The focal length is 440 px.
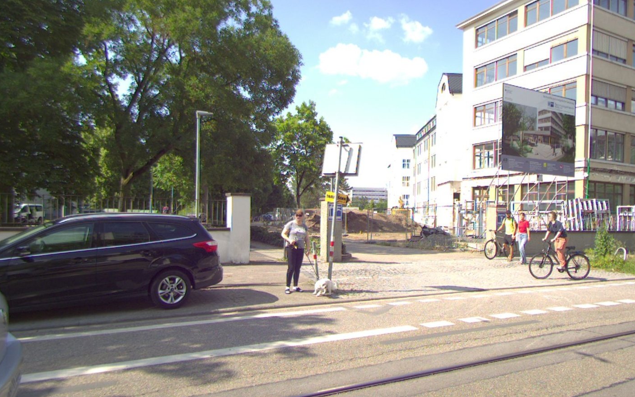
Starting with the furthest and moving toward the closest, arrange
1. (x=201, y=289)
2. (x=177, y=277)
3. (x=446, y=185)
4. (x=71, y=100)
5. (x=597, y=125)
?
(x=446, y=185)
(x=597, y=125)
(x=71, y=100)
(x=201, y=289)
(x=177, y=277)

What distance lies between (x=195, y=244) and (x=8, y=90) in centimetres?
1175

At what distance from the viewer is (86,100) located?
16.3 m

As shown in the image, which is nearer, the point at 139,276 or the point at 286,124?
the point at 139,276

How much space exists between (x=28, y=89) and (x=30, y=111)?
3518 mm

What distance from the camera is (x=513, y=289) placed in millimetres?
9454

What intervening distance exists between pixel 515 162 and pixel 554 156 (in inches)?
105

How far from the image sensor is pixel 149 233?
7380 millimetres

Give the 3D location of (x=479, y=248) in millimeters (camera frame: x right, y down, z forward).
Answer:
(6937, 2056, 18715)

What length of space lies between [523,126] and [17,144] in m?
20.4

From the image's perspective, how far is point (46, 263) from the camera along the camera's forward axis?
253 inches

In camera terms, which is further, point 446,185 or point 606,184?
point 446,185

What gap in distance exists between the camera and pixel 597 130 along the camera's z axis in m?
37.7

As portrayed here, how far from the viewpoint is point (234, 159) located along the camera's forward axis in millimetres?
18166

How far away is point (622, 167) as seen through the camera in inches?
1471

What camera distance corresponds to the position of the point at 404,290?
9188mm

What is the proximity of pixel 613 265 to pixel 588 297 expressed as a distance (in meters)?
7.57

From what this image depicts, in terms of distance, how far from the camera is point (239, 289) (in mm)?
8822

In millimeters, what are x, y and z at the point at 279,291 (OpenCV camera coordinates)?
(-757, 1773, 8803)

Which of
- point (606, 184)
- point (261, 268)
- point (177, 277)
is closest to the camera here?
point (177, 277)

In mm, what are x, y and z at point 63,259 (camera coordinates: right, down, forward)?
(-3684, 860, 6536)

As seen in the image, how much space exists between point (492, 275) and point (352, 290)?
5169 millimetres

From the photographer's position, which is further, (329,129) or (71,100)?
(329,129)
